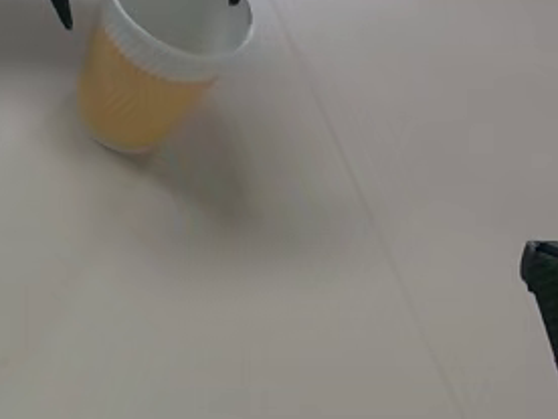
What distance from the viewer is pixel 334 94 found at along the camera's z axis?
498mm

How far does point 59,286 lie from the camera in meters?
0.336

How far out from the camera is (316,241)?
1.403ft

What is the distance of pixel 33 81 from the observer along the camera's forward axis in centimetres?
38.6

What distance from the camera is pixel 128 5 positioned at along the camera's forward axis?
37.1cm

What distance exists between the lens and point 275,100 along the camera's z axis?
18.52 inches

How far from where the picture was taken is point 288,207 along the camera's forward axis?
0.431 m

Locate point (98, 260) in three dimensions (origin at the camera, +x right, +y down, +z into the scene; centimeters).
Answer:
(-8.1, 2.3, 35.3)

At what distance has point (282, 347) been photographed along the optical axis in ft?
1.260

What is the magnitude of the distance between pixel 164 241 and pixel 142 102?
0.067 metres

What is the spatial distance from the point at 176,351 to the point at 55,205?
0.086 m

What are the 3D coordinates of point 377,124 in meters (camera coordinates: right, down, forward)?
(0.059, -0.053, 0.503)

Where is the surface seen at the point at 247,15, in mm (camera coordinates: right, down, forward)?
(-15, -90, 369)

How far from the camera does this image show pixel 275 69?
1.585ft

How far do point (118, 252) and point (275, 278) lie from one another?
0.084 m

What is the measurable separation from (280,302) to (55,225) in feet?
0.382
